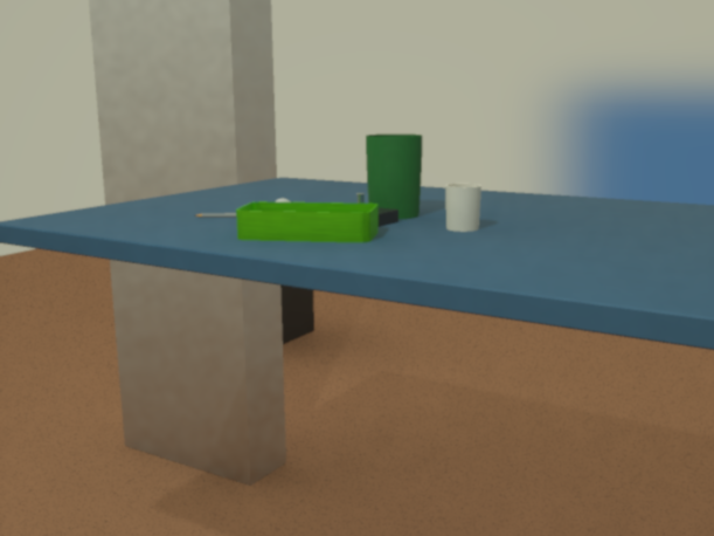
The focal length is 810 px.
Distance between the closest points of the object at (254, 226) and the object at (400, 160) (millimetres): 103
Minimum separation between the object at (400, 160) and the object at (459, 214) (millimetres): 89
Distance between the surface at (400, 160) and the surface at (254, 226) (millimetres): 270
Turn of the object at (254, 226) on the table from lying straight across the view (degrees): 10
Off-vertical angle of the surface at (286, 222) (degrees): 0
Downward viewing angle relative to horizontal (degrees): 13
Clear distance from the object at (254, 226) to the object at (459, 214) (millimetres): 101
